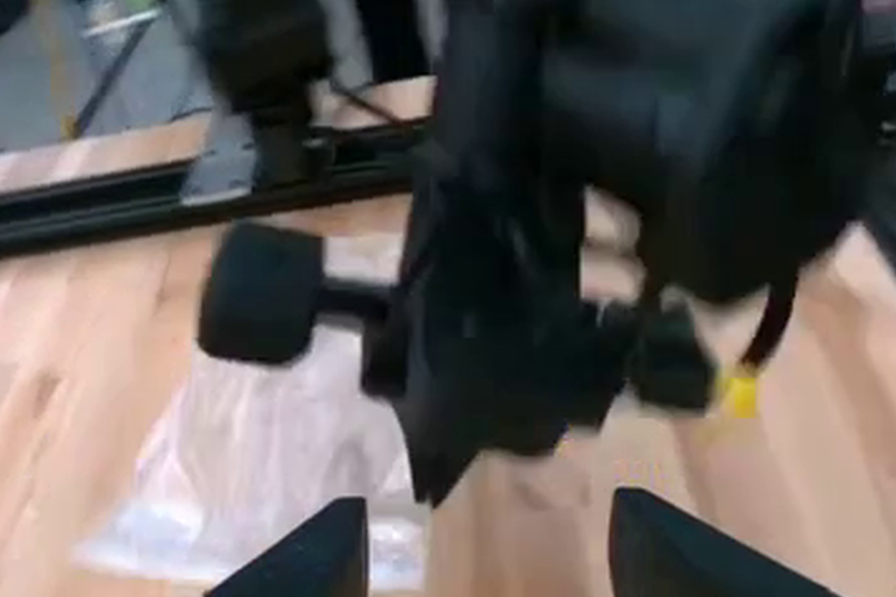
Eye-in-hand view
<question>The bag located at (237,479): still ahead of the fingertips after they advance 70 cm in the direction they face?
[A] No
[B] Yes</question>
<answer>[A]</answer>
<question>distance left right from fingers to the bag located at (237,479)?
[A] left 11 cm
[B] right 11 cm</question>
<answer>[A]</answer>
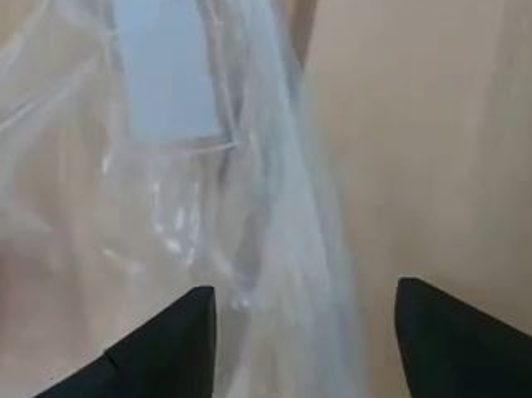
<question>The bag located at (217,214): still ahead of the fingertips after they advance 2 cm in the direction they face?
[A] No
[B] Yes</question>
<answer>[B]</answer>
<question>distance left right from fingers to the bag located at (217,214)?
[A] left 2 cm
[B] right 2 cm</question>
<answer>[A]</answer>
